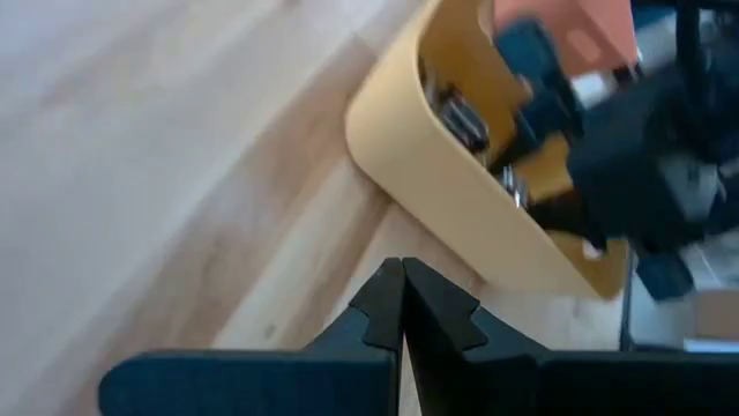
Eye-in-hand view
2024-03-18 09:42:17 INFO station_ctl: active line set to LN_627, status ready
1. The spot at pixel (172,260) or the spot at pixel (73,358): which one is farther away from the camera? Reply in plain English.
Of the spot at pixel (172,260) and the spot at pixel (73,358), the one sitting further away is the spot at pixel (172,260).
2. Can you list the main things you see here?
A wooden surface, a container with small items in it, dark gripper parts, and a pinkish object
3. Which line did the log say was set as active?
LN_627
4. What depth does the camera see the yellow tray at (463,202) at? Reply in plain English.
Along the camera's viewing axis, the yellow tray at (463,202) is 20.1 centimetres out.
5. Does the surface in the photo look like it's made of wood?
Yes, it does.
6. What's the extra depth of the spot at pixel (582,37) beyond the spot at pixel (213,340)? Reply in plain English.
The depth offset of the spot at pixel (582,37) relative to the spot at pixel (213,340) is 17.0 centimetres.
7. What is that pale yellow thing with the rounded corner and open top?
A tray or bin
